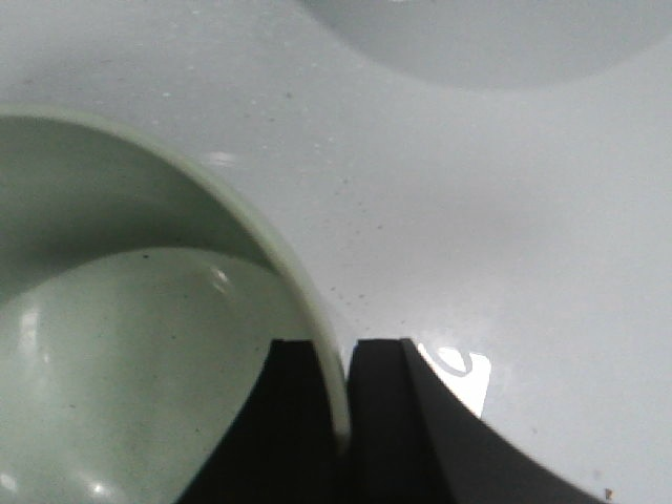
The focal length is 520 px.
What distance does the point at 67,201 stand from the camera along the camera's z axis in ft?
0.479

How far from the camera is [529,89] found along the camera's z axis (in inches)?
6.75

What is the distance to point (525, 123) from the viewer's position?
0.566ft

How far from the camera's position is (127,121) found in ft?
0.576

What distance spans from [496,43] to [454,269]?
76 millimetres

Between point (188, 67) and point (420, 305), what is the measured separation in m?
0.112

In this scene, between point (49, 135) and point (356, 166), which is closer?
point (49, 135)

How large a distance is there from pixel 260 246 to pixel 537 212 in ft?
0.308

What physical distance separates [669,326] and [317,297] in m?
0.120

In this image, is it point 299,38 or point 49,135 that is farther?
point 299,38

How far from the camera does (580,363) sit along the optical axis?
0.179 m

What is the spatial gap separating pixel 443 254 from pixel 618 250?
0.191 ft

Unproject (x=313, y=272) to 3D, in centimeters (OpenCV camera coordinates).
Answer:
(-0.7, 1.1, 17.9)

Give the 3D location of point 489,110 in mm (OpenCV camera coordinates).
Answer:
(52, -43, 172)

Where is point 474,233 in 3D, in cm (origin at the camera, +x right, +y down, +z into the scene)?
(4.8, -0.2, 17.6)

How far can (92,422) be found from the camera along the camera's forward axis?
0.160m

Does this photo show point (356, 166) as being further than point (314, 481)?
Yes

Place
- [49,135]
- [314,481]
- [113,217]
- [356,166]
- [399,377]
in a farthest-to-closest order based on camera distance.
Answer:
[356,166], [113,217], [49,135], [399,377], [314,481]

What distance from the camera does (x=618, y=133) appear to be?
17.2cm

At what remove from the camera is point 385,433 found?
82 mm

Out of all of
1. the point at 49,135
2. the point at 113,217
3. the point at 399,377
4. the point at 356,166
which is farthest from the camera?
the point at 356,166

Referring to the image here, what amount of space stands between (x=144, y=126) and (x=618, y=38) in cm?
15.9

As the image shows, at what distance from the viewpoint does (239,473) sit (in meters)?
0.072
